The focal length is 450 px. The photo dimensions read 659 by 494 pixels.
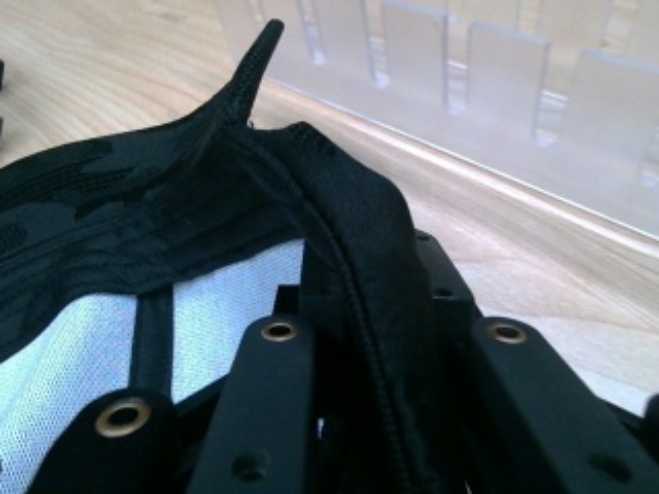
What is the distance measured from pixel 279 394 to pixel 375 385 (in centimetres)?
1.7

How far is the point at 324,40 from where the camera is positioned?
0.690 ft

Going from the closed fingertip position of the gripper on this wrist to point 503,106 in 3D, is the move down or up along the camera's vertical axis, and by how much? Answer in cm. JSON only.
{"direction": "up", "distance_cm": 6.1}

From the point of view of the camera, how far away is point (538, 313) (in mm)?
162

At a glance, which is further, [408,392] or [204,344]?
[204,344]

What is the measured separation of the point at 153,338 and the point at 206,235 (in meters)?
0.05

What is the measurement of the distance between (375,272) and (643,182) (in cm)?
12.8

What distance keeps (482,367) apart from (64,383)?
0.504 feet

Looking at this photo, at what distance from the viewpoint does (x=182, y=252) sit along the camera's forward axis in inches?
7.52

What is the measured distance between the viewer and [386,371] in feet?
0.23

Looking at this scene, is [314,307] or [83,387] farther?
[83,387]

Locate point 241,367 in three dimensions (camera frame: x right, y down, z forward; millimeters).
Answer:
(-13, 18, 67)

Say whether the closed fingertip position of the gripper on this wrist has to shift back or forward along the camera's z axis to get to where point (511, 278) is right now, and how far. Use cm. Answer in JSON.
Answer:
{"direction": "forward", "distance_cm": 5.9}

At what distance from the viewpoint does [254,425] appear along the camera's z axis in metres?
0.06

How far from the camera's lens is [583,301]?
162 millimetres

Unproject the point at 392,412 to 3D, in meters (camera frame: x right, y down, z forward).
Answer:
(0.009, 0.025, 0.067)

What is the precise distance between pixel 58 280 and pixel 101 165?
7.0cm

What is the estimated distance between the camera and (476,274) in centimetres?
17.4

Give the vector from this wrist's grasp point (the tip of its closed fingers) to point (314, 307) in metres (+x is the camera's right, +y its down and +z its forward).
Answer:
(-0.012, 0.005, -0.029)

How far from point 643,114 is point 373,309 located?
12.2 cm

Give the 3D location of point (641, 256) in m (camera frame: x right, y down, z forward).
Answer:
(0.119, 0.003, 0.169)

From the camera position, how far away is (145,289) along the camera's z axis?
18.3 cm

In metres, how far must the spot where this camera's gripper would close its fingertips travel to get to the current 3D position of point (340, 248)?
0.03

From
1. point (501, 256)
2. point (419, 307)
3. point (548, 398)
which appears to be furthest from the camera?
point (501, 256)

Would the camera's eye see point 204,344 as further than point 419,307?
Yes

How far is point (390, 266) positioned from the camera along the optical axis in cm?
8.5

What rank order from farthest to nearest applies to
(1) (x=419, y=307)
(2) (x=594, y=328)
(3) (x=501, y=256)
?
(3) (x=501, y=256) > (2) (x=594, y=328) > (1) (x=419, y=307)
